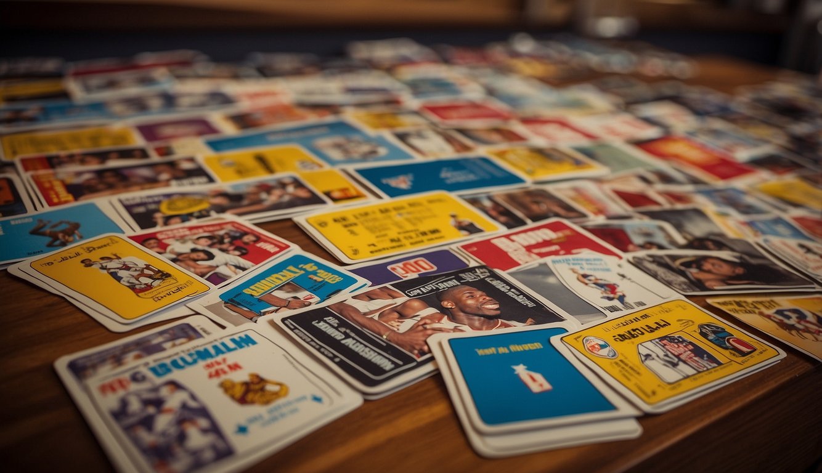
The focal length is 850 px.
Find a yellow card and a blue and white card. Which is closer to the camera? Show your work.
Yellow card: pixel (670, 352), depth ~ 31.6 cm
Blue and white card: pixel (319, 143), depth ~ 50.0 cm
Depths: 31.6 < 50.0
Closer: yellow card
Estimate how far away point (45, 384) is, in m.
0.282
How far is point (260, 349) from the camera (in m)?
0.299
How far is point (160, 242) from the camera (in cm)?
36.5
